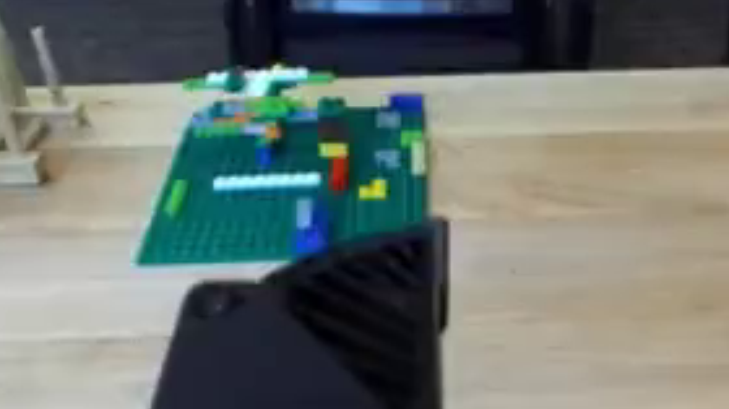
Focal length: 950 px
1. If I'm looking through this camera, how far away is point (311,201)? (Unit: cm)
Around 54.1 cm
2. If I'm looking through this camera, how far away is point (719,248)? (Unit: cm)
Around 51.3 cm
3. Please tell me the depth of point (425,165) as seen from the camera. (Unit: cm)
Around 59.2 cm
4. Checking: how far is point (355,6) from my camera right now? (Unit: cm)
Around 153.1 cm
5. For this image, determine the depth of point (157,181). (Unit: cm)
Around 61.2 cm
